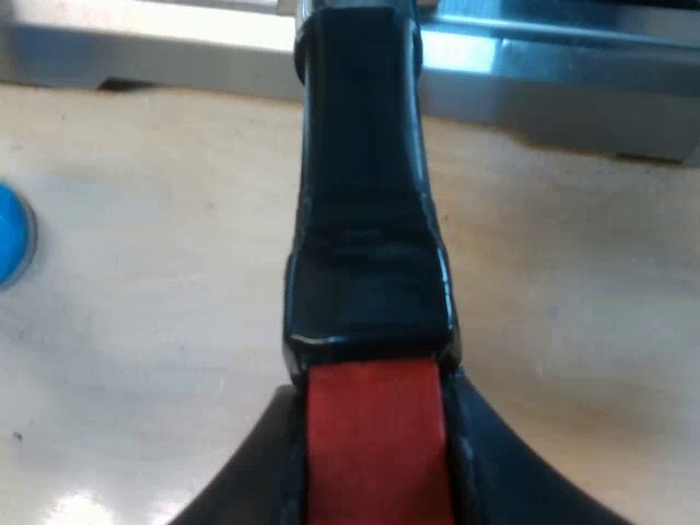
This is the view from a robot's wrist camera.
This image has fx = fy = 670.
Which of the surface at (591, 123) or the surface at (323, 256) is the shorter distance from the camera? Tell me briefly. The surface at (323, 256) is the nearer one.
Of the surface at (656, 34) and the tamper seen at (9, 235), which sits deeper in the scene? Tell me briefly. The tamper seen at (9, 235) is the more distant one.
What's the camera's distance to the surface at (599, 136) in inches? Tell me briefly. It's 9.4 inches away.
